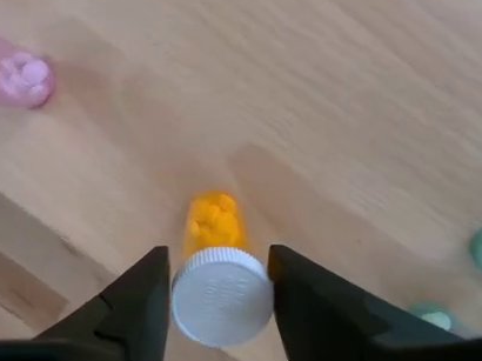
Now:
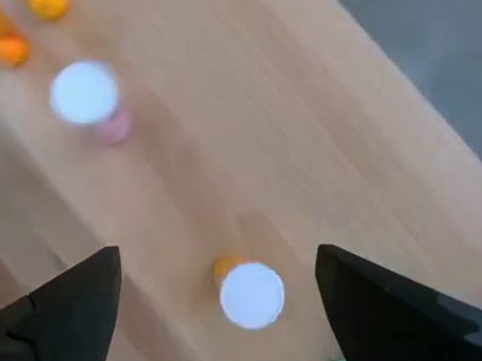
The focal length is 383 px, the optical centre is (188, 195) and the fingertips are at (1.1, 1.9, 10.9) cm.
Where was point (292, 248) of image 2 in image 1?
[308, 182]
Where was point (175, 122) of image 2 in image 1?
[113, 52]
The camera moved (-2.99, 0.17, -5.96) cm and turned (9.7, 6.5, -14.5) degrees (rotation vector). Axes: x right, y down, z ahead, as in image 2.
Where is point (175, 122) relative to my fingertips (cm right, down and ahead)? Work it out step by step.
Same point in image 1: (113, 52)
Lens distortion: small
Without the rotation = (113, 52) rotated by (-9.7, -6.5, 14.5) degrees = (102, 100)
Parallax in x = 102 − 175 = -73 px
Pixels from centre = 102 − 188 = -86 px
Depth = (focal length × move right − pixels from centre × move ahead) ÷ parallax = (383 × (-2.99) − (-86) × (-5.96)) ÷ (-73) = (-1145.17 − 512.56) ÷ (-73) = -1657.73 ÷ (-73) = 22.7 cm
Right of the camera = (x − centre x) × depth ÷ focal length = (175 − 188) × 22.7 ÷ 383 = -0.8 cm
Down from the camera = (y − centre y) × depth ÷ focal length = (122 − 195) × 22.7 ÷ 383 = -4.3 cm
Offset = (right, down, depth) − fingertips = (-0.8, -4.3, 22.7) − (1.1, 1.9, 10.9) = (-1.9, -6.2, 11.8) cm
Between the fingers? no
